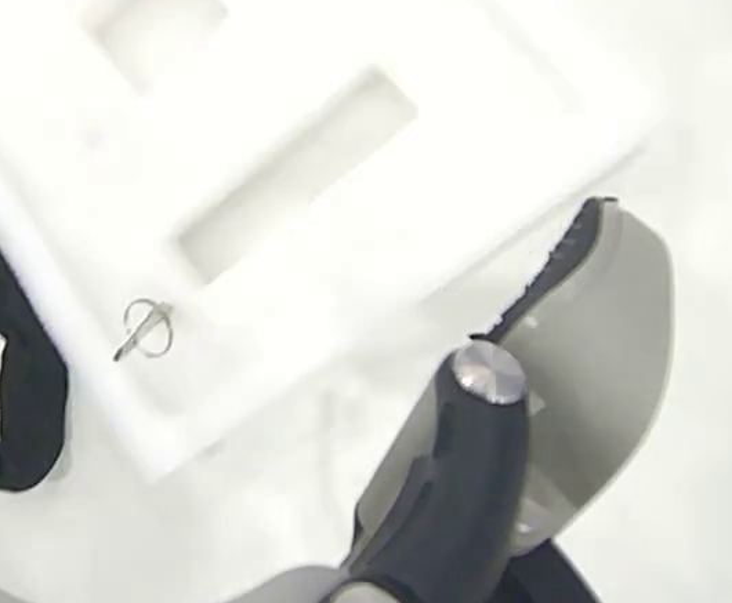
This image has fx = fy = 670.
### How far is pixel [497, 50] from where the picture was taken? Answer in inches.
8.6

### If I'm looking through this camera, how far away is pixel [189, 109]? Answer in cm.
22.8

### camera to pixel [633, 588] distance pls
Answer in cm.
26.3

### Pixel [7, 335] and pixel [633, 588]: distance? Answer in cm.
24.5

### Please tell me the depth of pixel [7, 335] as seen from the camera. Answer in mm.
260

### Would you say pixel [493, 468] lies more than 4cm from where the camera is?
Yes.

